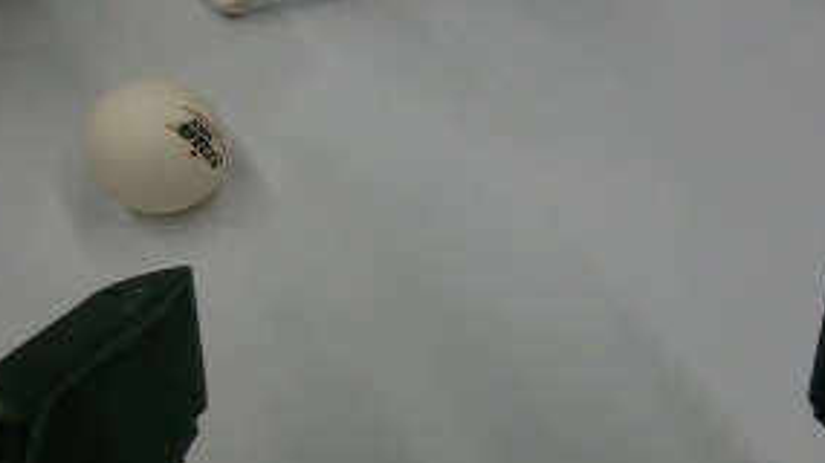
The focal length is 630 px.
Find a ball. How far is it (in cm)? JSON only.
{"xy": [154, 149], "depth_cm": 17.2}
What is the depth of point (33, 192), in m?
0.195
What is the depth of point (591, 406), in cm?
17.7
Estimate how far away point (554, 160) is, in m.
0.231
